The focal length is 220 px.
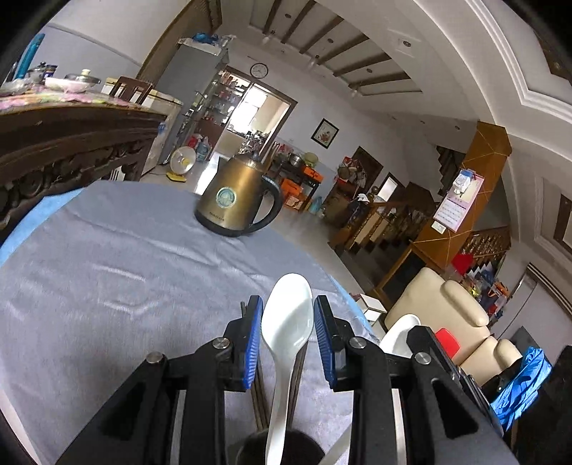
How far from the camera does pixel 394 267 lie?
7.299 ft

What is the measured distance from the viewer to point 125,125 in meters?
0.447

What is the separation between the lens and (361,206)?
123.05 inches

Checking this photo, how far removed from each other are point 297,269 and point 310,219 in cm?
382.3

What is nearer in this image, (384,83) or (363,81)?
(384,83)

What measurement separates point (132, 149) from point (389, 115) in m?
4.829

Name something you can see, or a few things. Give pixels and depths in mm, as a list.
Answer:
- grey tablecloth (107,258): 271 mm
- white spoon (288,322): 124 mm
- brass kettle (234,200): 534 mm

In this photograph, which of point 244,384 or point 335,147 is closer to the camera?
point 244,384

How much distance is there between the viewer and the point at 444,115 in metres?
2.093

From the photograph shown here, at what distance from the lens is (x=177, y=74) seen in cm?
186.2

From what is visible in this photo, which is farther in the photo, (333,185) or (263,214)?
(333,185)

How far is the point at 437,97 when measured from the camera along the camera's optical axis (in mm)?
1841

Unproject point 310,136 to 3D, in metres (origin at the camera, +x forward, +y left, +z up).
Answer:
(4.326, -0.530, 2.363)

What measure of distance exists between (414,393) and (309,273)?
23.70 inches

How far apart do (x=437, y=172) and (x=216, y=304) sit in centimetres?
596.8

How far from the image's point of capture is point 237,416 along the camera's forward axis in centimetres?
19.7

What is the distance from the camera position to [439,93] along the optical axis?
1.739 meters

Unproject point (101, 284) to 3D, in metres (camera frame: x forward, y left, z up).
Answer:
(0.229, 0.264, -0.055)
